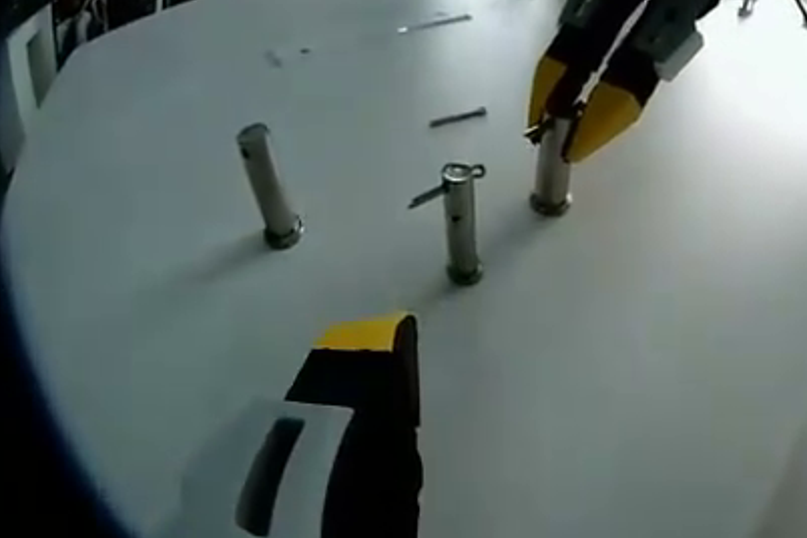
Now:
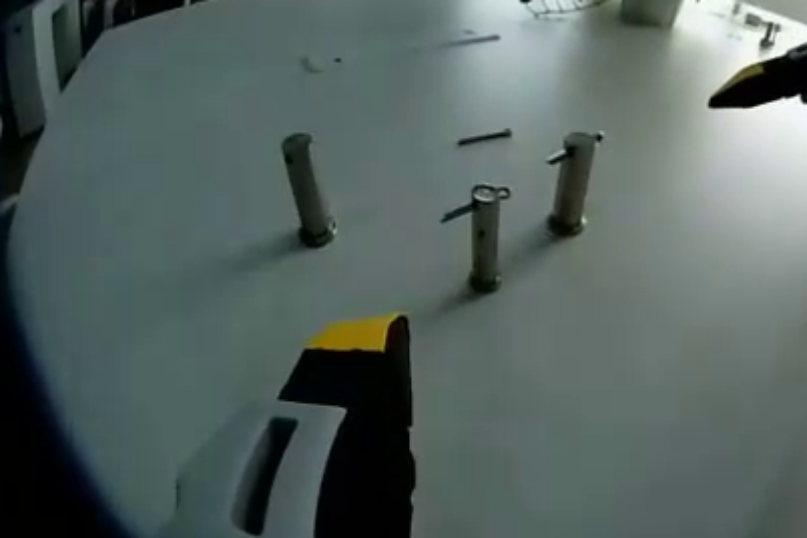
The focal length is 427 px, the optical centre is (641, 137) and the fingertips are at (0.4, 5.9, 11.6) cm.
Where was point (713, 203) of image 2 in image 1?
[703, 175]
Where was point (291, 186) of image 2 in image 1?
[250, 183]
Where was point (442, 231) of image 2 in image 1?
[414, 220]
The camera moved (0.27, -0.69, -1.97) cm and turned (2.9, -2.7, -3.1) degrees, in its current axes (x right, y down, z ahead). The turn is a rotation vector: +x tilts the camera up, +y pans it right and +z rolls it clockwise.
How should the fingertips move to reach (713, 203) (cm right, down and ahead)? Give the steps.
Same point in image 1: (703, 175)
Lens distortion: small
With the camera's turn undone = (703, 175) rotated by (-2.9, 2.7, 3.1) degrees = (721, 201)
Parallax in x = 721 - 713 = 8 px, too small to triangulate
Estimated depth ~ 34.3 cm
Right of the camera ~ 5.9 cm
Down from the camera ~ 5.4 cm
Offset = (right, down, depth) - fingertips = (5.9, 5.4, 34.3) - (0.4, 5.9, 11.6) = (5.5, -0.5, 22.7) cm
Between the fingers? no
